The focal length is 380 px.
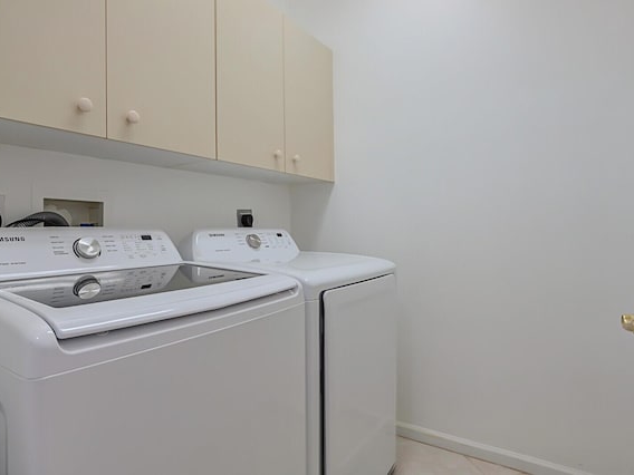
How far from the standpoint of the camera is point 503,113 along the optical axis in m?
1.70

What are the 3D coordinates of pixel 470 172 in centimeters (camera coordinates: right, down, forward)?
(71, -30, 179)

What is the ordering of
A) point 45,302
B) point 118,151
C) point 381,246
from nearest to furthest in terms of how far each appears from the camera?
1. point 45,302
2. point 118,151
3. point 381,246

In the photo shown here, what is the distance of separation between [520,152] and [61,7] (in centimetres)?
170

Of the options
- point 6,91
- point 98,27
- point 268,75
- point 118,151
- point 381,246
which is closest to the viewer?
point 6,91

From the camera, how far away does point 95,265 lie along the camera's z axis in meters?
1.16

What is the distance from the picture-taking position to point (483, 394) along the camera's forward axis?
1.78 metres

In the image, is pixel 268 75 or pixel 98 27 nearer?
pixel 98 27

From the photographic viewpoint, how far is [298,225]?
7.69ft

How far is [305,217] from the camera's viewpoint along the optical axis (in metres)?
2.31

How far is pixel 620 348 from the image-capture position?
150 centimetres

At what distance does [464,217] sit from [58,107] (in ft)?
5.28

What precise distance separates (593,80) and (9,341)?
1.97m

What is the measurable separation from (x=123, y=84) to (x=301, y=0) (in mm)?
1584

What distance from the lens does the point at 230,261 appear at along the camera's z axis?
5.08 ft

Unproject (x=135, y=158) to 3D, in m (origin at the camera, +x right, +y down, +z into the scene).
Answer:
(-0.68, -0.29, 1.42)

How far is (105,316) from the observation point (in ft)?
2.08

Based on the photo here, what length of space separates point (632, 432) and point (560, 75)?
1432mm

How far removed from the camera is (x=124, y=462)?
635 mm

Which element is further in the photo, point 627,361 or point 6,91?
point 627,361

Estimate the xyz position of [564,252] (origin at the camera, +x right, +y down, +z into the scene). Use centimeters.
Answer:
(102, 6, 160)

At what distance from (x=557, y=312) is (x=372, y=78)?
56.1 inches
